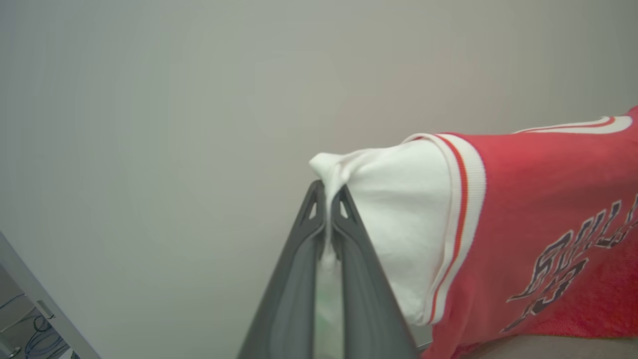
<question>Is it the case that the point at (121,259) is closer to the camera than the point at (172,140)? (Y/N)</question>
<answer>N.</answer>
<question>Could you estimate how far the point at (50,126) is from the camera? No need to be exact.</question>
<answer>Looking through the camera, the point at (50,126) is about 248 millimeters away.</answer>
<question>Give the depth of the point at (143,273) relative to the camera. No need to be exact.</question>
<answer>Along the camera's viewing axis, the point at (143,273) is 329 millimeters out.</answer>
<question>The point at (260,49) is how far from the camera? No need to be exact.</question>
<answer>The depth of the point at (260,49) is 255 millimeters.</answer>
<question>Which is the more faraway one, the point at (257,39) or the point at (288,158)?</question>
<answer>Out of the point at (257,39) and the point at (288,158), the one further from the camera is the point at (288,158).</answer>
